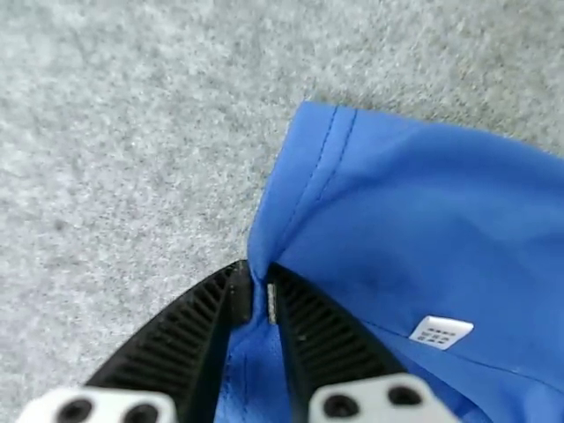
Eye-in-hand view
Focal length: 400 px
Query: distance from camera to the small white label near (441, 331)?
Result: 15.0 centimeters
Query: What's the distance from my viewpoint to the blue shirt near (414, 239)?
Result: 14.0 centimeters
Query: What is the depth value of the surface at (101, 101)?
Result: 12.4 centimeters
